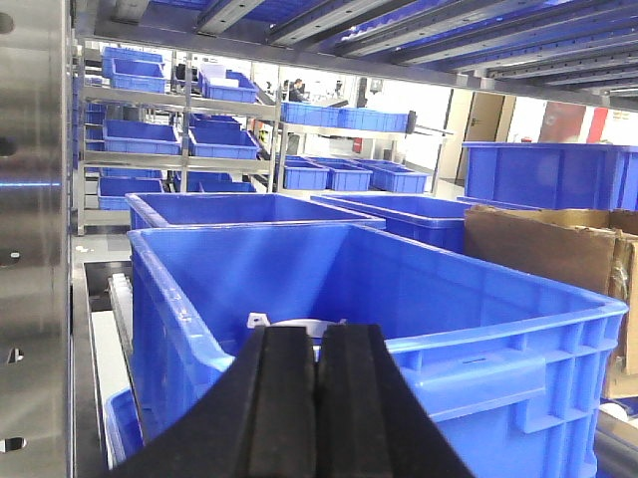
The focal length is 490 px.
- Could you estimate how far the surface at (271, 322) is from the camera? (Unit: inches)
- approximately 29.1 inches
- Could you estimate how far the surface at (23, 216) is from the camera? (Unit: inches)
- approximately 9.1 inches
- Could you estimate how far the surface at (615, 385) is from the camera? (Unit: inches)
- approximately 23.4 inches
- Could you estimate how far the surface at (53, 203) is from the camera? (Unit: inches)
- approximately 8.5 inches
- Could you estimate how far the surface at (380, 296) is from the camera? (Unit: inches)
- approximately 26.0 inches
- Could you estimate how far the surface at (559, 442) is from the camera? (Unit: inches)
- approximately 14.4 inches
